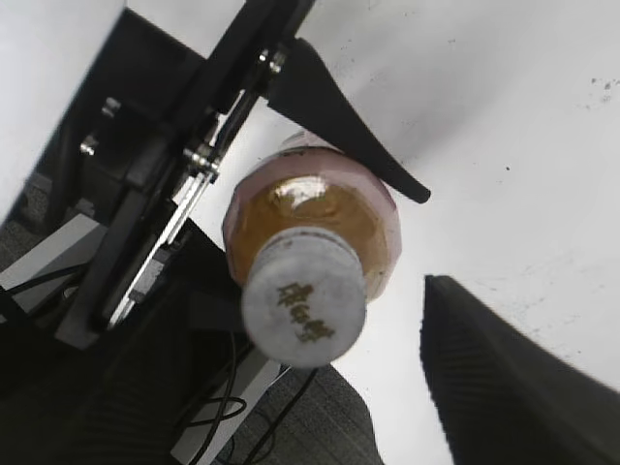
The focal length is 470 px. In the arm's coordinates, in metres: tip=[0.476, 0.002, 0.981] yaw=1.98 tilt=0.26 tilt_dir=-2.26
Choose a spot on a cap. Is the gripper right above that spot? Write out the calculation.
Cap: pixel (303, 295)
Going straight down, the gripper lands at: (308, 314)
Gap right in the picture ≈ 0.000 m
Gap up in the picture ≈ 0.008 m
Picture right, in the arm's axes = (cos(yaw), sin(yaw)) = (cos(1.98), sin(1.98)) = (-0.398, 0.917)
Picture up, in the arm's axes = (-sin(yaw), cos(yaw)) = (-0.917, -0.398)
Move = gap right × picture right + gap up × picture up = 0.000 × (-0.398, 0.917) + 0.008 × (-0.917, -0.398) = (-0.007, -0.003) m
New position = tip + move = (0.476, 0.002) + (-0.007, -0.003) = (0.469, -0.001) m
Length of the move = √((-0.007)² + (-0.003)²) = 0.008 m
Lined up (within 0.02 m)? 0.008 < 0.02, so yes
